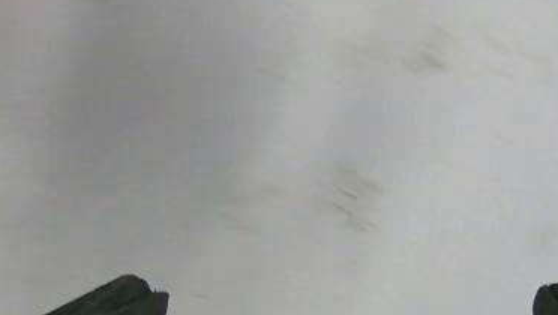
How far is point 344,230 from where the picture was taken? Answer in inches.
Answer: 12.0
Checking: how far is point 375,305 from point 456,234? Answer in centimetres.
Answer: 5.9
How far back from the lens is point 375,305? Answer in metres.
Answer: 0.349
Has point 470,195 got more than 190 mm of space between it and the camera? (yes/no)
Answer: Yes.
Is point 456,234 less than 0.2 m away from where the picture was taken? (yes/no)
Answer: No.
